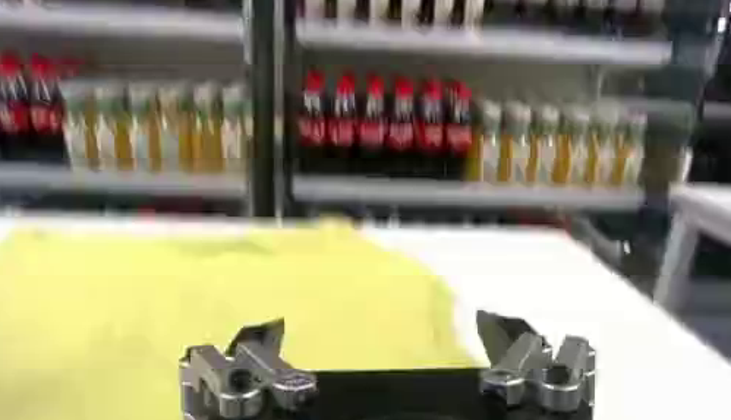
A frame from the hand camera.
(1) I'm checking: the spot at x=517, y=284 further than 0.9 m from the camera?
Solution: No.
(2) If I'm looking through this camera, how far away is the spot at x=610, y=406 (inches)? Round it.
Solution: The depth is 11 in.
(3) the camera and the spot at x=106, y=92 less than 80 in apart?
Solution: Yes.
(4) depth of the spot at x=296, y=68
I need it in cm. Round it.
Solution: Somewhere near 108 cm.
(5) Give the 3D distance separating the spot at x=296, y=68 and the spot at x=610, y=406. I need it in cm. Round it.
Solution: 95 cm or so.
